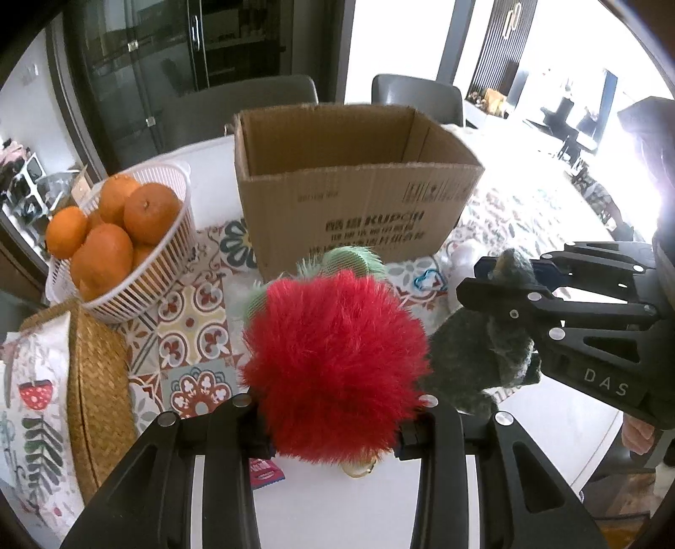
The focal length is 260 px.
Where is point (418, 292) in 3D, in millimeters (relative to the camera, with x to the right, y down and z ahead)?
(103, 7, 306)

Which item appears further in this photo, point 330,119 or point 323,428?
point 330,119

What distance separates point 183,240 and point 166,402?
7.45 inches

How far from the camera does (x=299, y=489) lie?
7.41 inches

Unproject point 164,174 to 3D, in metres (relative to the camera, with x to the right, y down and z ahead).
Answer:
(-0.261, -0.173, 0.307)

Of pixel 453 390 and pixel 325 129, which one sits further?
pixel 325 129

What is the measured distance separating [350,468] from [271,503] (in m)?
0.087

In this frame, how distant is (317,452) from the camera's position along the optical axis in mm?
63

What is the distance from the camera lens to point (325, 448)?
0.064 metres

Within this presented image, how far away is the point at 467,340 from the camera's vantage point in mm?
140

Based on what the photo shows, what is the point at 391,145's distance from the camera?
1.048ft

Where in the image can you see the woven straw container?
(97,379)

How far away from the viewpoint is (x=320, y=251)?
25.7cm

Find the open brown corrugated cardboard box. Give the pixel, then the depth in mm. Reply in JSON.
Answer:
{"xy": [355, 185], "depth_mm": 191}

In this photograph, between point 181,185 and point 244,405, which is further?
point 181,185

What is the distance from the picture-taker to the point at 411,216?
0.243 metres

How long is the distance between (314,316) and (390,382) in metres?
0.030

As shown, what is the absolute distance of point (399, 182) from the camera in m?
0.199

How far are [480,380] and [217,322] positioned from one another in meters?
0.258
